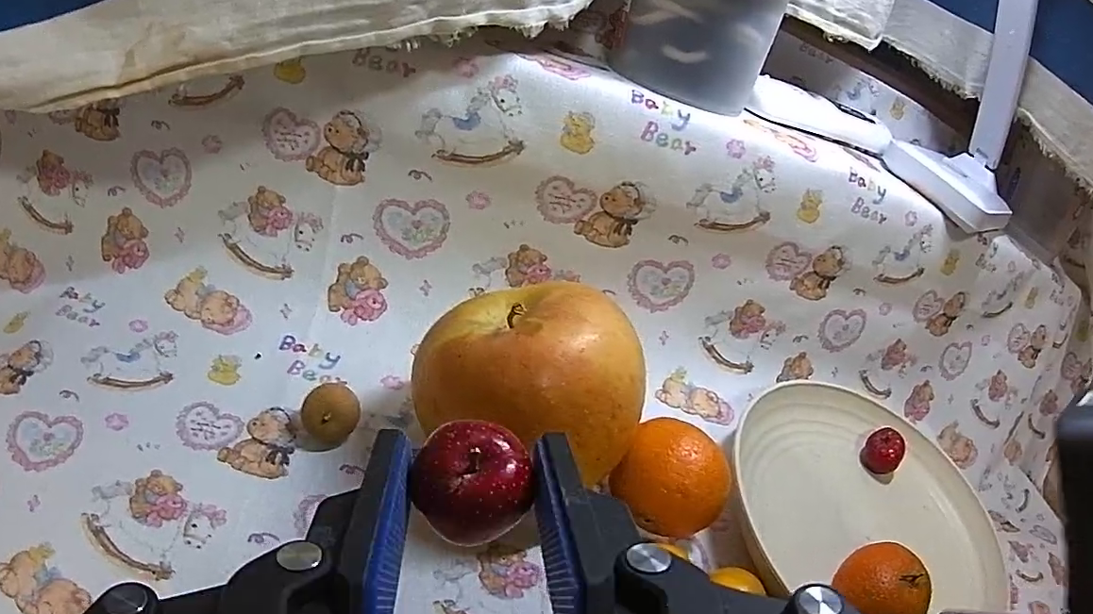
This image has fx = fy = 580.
1. Were the photo reflected across its horizontal midline, where would the small brown fruit at (329, 406) end up, left or right?
left
2. Which of the big yellow apple at (530, 372) or the small brown fruit at (329, 406) would come nearer the other if slid rightward in the camera's view?
the small brown fruit
3. If the robot must leave behind whichever item appears nearer the top of the photo, which of the dark red apple at (474, 499) or the big yellow apple at (530, 372) does it take?
the dark red apple
4. In a depth map coloured red for near and blue for far, would the dark red apple at (474, 499) be bluer than the small brown fruit at (329, 406)?
no
